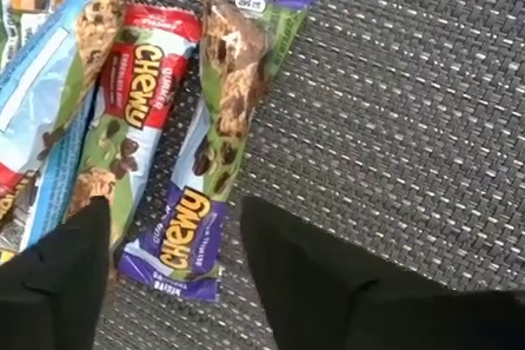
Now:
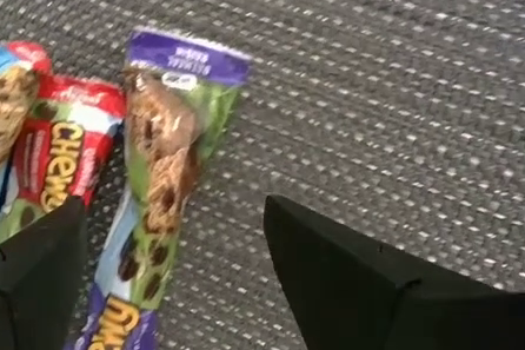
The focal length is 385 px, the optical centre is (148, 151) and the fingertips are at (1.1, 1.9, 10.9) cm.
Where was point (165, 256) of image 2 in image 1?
[234, 157]
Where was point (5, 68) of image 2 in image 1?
out of view
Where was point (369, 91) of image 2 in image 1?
[439, 10]
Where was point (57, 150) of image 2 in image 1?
[139, 69]
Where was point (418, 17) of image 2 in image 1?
out of view
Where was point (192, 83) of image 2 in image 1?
[262, 6]
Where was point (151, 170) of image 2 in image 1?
[223, 82]
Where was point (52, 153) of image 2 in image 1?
[135, 72]
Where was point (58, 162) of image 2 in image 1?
[140, 79]
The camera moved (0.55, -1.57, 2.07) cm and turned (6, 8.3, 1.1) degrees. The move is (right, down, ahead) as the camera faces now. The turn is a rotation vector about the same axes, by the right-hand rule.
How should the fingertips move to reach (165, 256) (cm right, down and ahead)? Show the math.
In image 1: (234, 157)
Lens distortion: small
Without the rotation = (234, 157) rotated by (-6, -8.3, -1.1) degrees = (178, 196)
Disparity in y = 196 - 256 = -60 px
Pixels from centre = 196 - 151 = 45 px
Depth = (focal length × move down - pixels from centre × move ahead) / disparity = (385 × (-1.57) - 45 × 2.07) / (-60) = (-604.45 - 93.15) / (-60) = -697.6 / (-60) = 11.6 cm
Right of the camera = (x - centre x) × depth / focal length = (165 - 148) × 11.6 / 385 = 0.5 cm
Down from the camera = (y - centre y) × depth / focal length = (256 - 151) × 11.6 / 385 = 3.2 cm
From the fingertips = (right, down, depth) - fingertips = (0.5, 3.2, 11.6) - (1.1, 1.9, 10.9) = (-0.6, 1.3, 0.7) cm
Between the fingers? maybe
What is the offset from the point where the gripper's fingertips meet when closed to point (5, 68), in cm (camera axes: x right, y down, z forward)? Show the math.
In image 1: out of view, so can't triangulate
Estimated depth ≈ 11.7 cm
Right of the camera = (x - centre x) × depth / focal length = (5 - 148) × 11.7 / 385 = -4.3 cm
Down from the camera = (y - centre y) × depth / focal length = (68 - 151) × 11.7 / 385 = -2.5 cm
From the fingertips = (right, down, depth) - fingertips = (-4.3, -2.5, 11.7) - (1.1, 1.9, 10.9) = (-5.4, -4.4, 0.8) cm
Between the fingers? no
